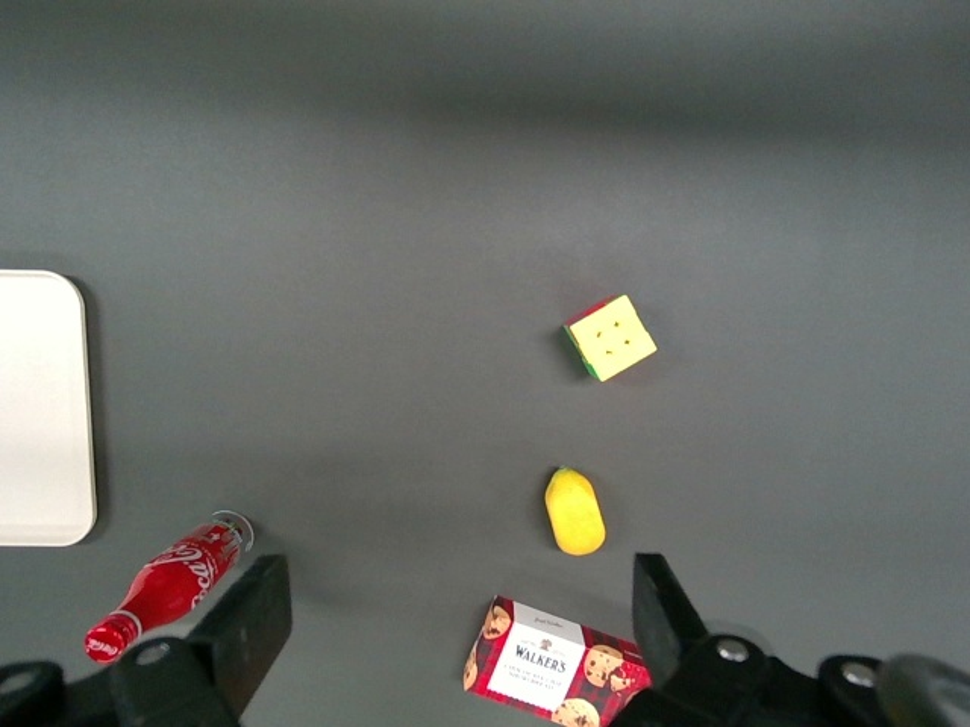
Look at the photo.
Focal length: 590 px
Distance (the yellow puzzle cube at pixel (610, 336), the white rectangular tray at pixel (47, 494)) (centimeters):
56.4
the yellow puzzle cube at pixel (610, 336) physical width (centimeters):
5.7
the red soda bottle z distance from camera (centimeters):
46.2
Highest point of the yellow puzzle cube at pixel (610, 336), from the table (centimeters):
5.5
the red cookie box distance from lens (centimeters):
55.1
